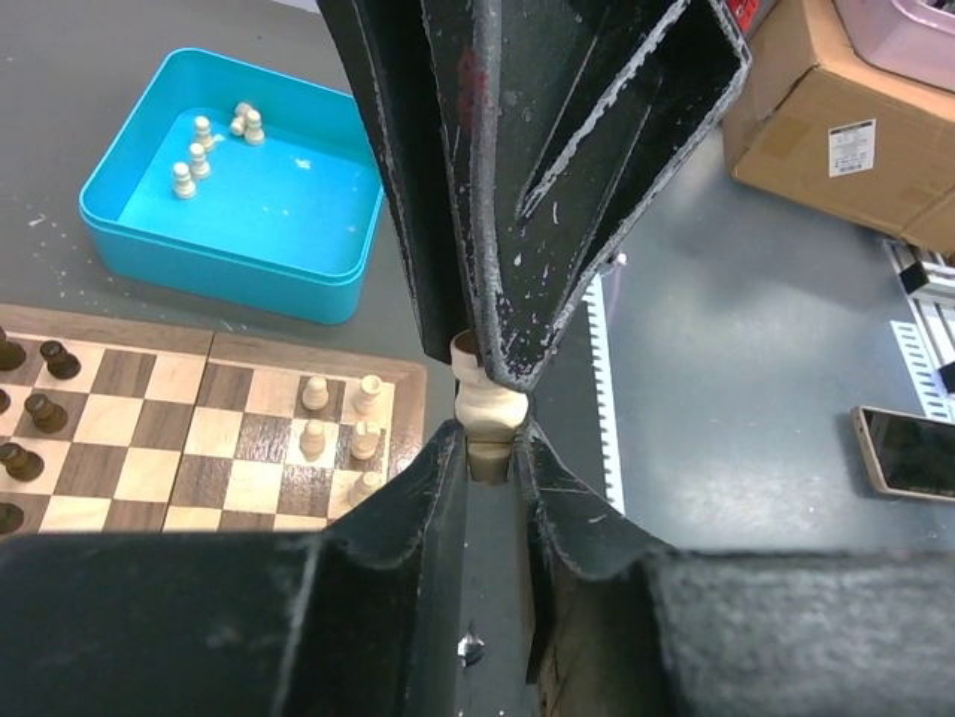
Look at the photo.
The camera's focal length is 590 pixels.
In normalised coordinates running from -1 at the right edge to +1 at the left edge, is the blue tray at x=273, y=235's horizontal coordinate negative or positive?
a) negative
b) positive
Answer:
b
Scanning the photo from its right edge to its left, does the centre come before or after the board at x=181, y=433?
a) before
b) after
Answer:
a
If the left and right halves of the photo were swapped, would the blue tray at x=273, y=235 end up in the left half?
a) no
b) yes
Answer:
a
Ignoring the half of the frame that the part of the board at x=181, y=433 is in, which half remains to look at, left or right?
a) right
b) left
Answer:
a
